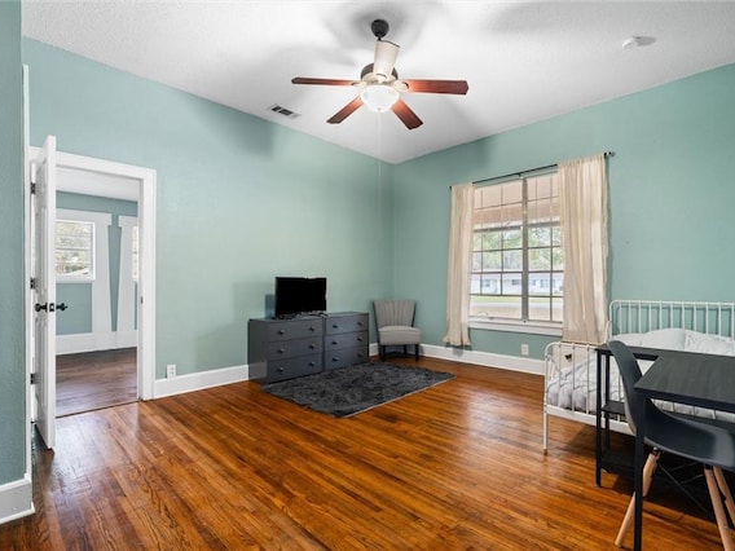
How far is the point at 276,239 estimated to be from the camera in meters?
4.76

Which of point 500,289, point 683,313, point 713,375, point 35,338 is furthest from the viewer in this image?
point 500,289

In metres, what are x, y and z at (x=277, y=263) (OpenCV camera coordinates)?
(-1.12, -0.15, 4.77)

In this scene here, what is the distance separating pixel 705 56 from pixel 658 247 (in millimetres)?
1692

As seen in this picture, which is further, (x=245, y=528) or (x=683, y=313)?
(x=683, y=313)

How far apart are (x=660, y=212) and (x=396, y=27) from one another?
309 cm

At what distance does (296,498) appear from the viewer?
6.60ft

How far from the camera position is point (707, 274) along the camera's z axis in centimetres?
346

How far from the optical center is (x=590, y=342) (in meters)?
3.98

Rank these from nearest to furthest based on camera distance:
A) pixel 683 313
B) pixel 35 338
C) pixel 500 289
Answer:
pixel 35 338 → pixel 683 313 → pixel 500 289

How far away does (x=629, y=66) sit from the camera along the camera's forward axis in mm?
3407

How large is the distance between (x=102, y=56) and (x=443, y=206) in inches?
164

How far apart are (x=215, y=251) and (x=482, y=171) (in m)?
3.54

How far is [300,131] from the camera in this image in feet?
16.4

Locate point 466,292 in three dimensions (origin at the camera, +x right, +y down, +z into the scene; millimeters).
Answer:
(1357, 241, 5192)

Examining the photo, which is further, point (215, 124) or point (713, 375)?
point (215, 124)

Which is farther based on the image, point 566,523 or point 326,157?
point 326,157

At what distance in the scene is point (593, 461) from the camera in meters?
2.42

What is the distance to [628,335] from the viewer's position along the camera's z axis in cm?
345

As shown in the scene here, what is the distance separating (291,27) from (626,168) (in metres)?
3.53

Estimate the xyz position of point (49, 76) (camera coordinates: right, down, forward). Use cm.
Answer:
(-258, -161, 315)

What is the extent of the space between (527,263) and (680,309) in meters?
1.61

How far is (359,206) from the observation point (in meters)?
5.82
